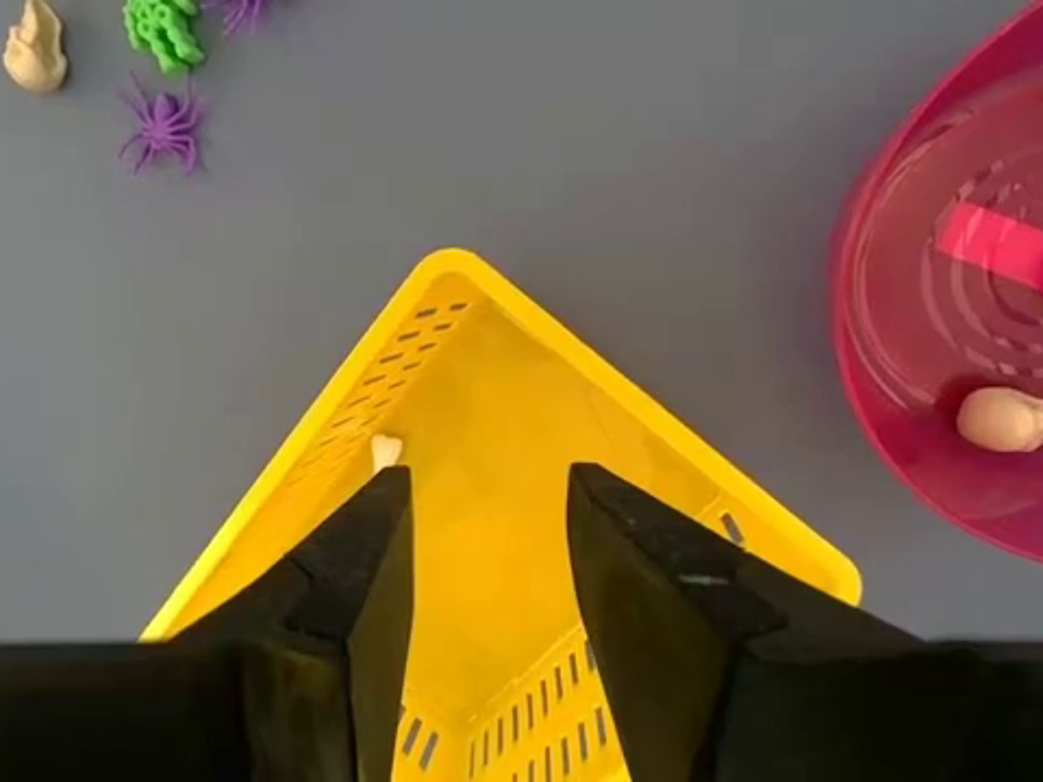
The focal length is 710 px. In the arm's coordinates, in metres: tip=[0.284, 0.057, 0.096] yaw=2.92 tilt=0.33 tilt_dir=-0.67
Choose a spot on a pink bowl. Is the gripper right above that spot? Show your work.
Pink bowl: at (981, 207)
Going straight down, the gripper lands at: (559, 381)
Error right in the image ≈ 0.095 m
Error up in the image ≈ 0.047 m
Image right, in the arm's axes = (cos(yaw), sin(yaw)) = (cos(2.92), sin(2.92)) = (-0.976, 0.220)
Image up, in the arm's axes = (-sin(yaw), cos(yaw)) = (-0.220, -0.976)
Move = error right · image right + error up · image up = 0.095 · (-0.976, 0.220) + 0.047 · (-0.220, -0.976) = (-0.103, -0.025) m
Goal = tip + move = (0.284, 0.057) + (-0.103, -0.025) = (0.181, 0.032) m
Length of the move = √((-0.103)² + (-0.025)²) = 0.106 m
Lined up (within 0.02 m)? 0.106 ≥ 0.02, so no
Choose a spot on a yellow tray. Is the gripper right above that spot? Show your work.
Yellow tray: at (470, 379)
Going straight down, the gripper lands at: (559, 381)
Error right in the image ≈ -0.025 m
Error up in the image ≈ -0.001 m
Image right, in the arm's axes = (cos(yaw), sin(yaw)) = (cos(2.92), sin(2.92)) = (-0.976, 0.220)
Image up, in the arm's axes = (-sin(yaw), cos(yaw)) = (-0.220, -0.976)
Move = error right · image right + error up · image up = -0.025 · (-0.976, 0.220) + (-0.001) · (-0.220, -0.976) = (0.025, -0.005) m
Goal = tip + move = (0.284, 0.057) + (0.025, -0.005) = (0.309, 0.052) m
Length of the move = √(0.025² + (-0.005)²) = 0.025 m
Lined up (within 0.02 m)? 0.025 ≥ 0.02, so no
